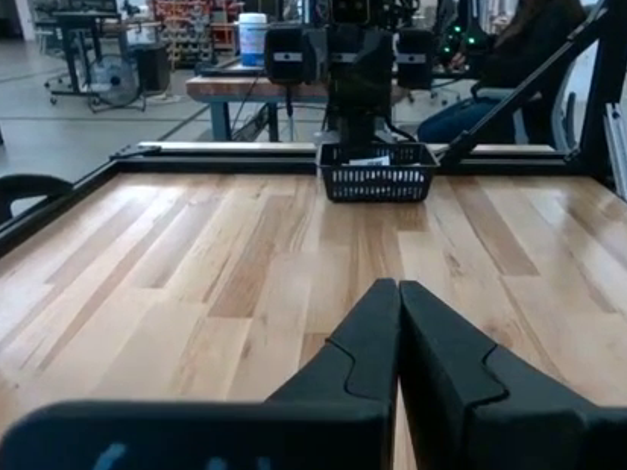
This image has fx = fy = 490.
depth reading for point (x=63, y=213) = 26.3in
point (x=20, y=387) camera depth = 14.3in
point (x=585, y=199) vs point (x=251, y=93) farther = point (x=251, y=93)
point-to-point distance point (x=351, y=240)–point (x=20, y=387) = 13.1in
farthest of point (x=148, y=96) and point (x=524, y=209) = point (x=148, y=96)
